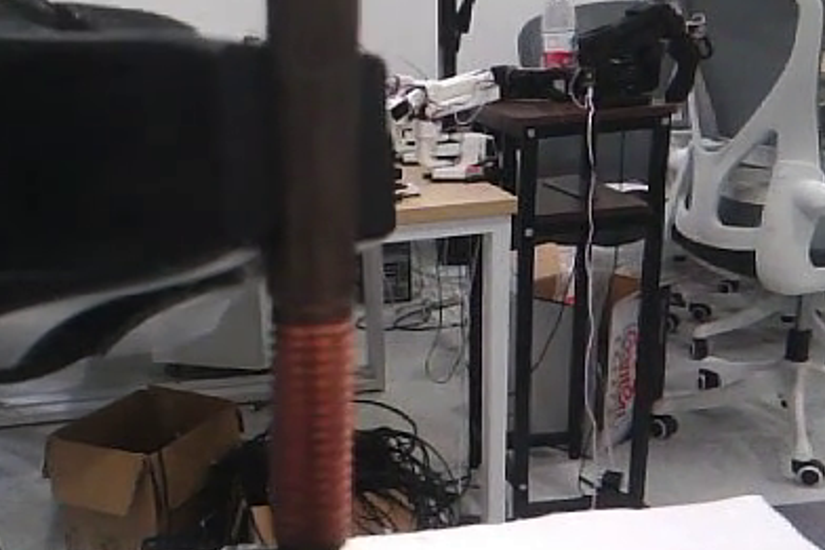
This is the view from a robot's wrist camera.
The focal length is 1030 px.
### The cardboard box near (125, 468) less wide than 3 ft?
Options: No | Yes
Yes

